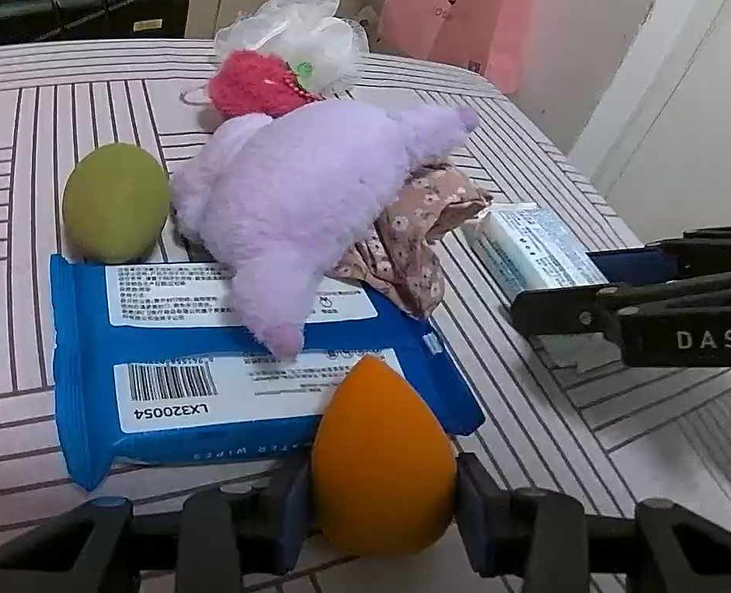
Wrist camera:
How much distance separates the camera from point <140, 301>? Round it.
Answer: 17 cm
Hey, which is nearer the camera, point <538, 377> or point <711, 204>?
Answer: Point <538, 377>
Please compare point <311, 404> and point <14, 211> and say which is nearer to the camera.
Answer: Point <311, 404>
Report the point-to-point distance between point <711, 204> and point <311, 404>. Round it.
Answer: 124 cm
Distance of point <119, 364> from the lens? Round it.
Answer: 15 cm
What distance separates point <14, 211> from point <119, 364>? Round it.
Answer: 10 cm
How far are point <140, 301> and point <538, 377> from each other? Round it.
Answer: 15 cm
